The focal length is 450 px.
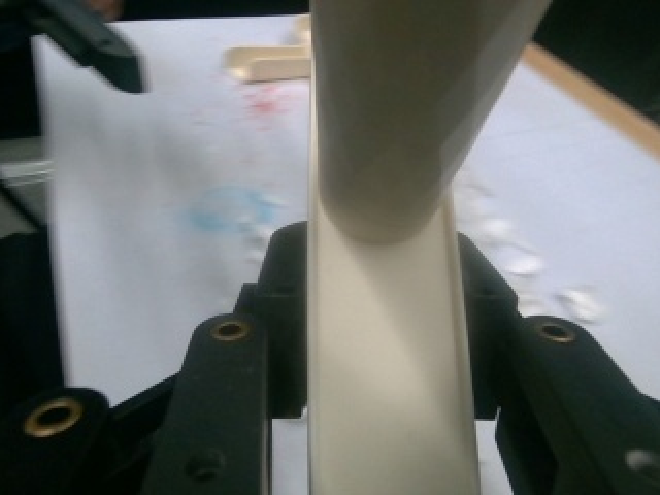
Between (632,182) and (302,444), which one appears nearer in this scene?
(302,444)

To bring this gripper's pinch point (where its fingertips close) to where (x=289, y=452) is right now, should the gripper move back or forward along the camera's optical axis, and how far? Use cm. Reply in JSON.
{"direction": "forward", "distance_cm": 8.7}

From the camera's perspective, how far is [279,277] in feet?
0.284

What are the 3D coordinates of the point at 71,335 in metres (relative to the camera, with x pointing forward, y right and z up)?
(0.225, -0.130, -0.044)

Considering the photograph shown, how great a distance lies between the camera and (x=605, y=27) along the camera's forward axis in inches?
53.08

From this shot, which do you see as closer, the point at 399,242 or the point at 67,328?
the point at 399,242

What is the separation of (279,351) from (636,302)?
296 millimetres

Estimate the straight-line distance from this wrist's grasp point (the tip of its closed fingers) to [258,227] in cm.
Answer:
18.7

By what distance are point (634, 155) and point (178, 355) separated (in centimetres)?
42.7

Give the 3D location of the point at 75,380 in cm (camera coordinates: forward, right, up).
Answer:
(20.9, -12.0, -6.3)

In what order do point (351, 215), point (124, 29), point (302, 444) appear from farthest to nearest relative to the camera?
point (124, 29) → point (302, 444) → point (351, 215)

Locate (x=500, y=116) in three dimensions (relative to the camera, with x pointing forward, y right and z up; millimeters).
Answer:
(429, 163, 126)

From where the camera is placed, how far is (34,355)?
0.277 m

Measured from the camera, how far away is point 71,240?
0.265 m

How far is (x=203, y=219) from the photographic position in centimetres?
28.9

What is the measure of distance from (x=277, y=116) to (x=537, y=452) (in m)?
0.354

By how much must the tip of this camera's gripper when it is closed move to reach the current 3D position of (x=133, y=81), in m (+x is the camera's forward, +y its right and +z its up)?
(0.050, -0.080, 0.067)

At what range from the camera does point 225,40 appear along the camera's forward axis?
0.461 metres

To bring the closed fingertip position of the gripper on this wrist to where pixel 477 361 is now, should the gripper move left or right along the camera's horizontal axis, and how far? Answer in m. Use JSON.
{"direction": "right", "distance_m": 0.018}

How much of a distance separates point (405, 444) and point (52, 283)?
1.048 ft

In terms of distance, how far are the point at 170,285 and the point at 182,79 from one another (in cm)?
23.2

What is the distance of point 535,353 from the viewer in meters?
0.066

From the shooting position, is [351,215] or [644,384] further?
[644,384]

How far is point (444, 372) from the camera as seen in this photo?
0.243 feet

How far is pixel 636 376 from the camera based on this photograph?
250 millimetres

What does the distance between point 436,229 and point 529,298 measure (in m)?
0.218

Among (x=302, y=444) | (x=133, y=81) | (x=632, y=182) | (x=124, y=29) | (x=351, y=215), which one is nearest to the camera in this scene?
(x=351, y=215)
